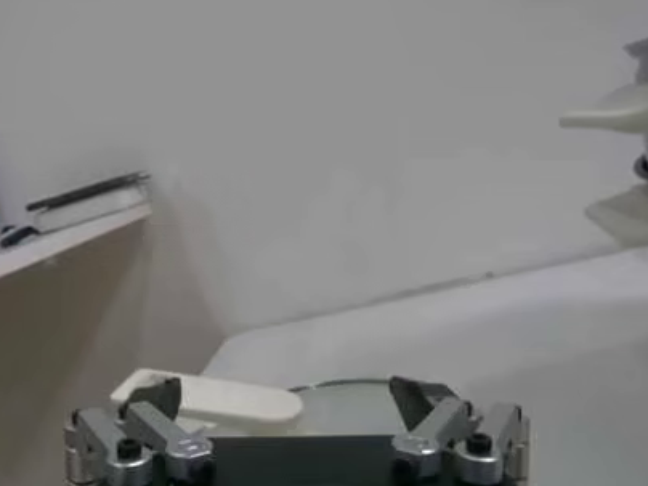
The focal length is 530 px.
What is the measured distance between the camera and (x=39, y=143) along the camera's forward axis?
0.707 metres

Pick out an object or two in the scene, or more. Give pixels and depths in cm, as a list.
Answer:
- white handle (207, 398): 35.2 cm

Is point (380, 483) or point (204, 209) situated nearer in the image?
point (380, 483)

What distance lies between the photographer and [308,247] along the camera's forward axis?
0.701m

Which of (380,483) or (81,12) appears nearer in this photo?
(380,483)

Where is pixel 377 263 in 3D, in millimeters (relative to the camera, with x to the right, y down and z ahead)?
(67, 28, 697)

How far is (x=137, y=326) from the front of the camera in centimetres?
74.5

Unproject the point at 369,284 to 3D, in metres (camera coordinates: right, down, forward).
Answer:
(0.058, 0.055, 0.703)

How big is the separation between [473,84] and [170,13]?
38.3cm

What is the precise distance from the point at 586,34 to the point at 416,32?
0.183 m

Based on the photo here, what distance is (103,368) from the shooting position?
76.5 cm

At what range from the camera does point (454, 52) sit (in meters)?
0.641

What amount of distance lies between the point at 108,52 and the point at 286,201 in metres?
0.308

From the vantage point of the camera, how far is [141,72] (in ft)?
2.217

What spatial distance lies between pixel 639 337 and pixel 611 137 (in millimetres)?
279

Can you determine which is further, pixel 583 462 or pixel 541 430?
pixel 541 430

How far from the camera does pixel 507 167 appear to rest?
2.164ft

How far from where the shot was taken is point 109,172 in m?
0.705
